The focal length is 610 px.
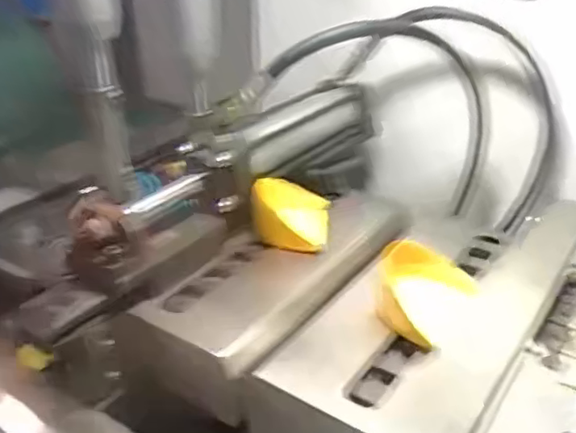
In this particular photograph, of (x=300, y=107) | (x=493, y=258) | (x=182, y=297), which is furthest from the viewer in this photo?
(x=300, y=107)

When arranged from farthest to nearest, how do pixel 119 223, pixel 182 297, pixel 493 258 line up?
pixel 493 258
pixel 182 297
pixel 119 223

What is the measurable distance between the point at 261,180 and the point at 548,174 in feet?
1.39

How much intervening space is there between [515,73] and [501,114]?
0.10 meters

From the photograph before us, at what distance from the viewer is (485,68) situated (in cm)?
82.0

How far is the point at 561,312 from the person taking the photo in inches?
23.05

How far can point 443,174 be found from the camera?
1.10 metres

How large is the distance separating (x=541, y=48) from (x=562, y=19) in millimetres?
53

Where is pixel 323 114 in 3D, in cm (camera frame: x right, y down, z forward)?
(4.8, -13.6, 80.9)

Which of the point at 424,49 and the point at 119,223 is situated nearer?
the point at 119,223

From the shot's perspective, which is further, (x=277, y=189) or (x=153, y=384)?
(x=277, y=189)

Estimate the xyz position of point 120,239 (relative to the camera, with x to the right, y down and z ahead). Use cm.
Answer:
(-15.1, 2.1, 55.0)

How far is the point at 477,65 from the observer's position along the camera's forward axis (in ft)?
2.68

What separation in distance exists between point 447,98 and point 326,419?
583 mm

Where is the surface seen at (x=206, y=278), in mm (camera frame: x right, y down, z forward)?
(-86, 65, 638)

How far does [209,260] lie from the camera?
2.159 ft

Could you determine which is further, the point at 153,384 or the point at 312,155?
the point at 312,155

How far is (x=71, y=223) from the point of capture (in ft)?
2.21

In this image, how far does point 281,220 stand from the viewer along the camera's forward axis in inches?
25.78

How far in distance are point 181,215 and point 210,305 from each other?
107 millimetres

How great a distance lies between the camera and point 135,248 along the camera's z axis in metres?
0.58

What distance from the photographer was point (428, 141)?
1017mm

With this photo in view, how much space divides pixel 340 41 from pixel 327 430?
387 millimetres
